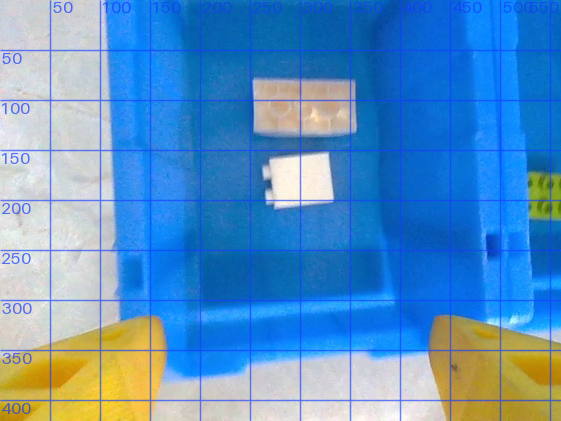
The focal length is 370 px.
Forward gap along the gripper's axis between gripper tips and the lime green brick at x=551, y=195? 6.2 inches
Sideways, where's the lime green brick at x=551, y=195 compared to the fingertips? Right 7.0 inches
